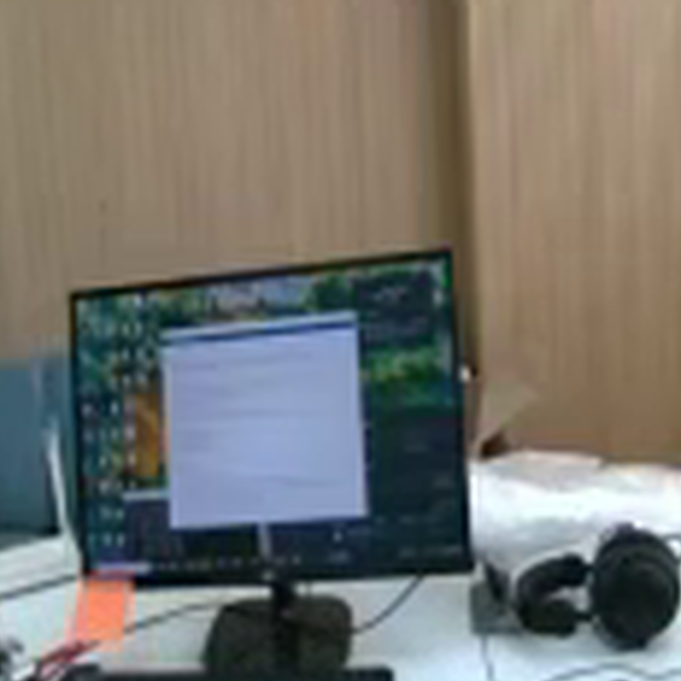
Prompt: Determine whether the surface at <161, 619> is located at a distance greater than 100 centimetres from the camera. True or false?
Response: True

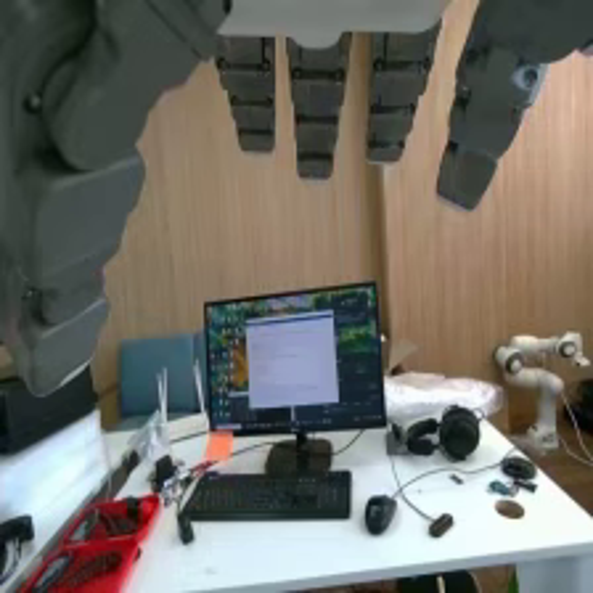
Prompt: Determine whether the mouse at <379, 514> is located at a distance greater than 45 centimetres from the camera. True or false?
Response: True

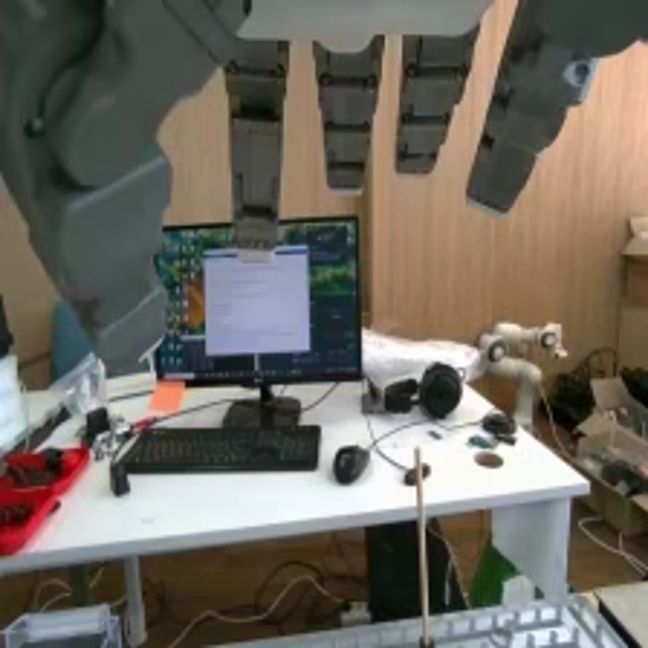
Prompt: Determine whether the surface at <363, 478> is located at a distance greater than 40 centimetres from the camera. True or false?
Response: True

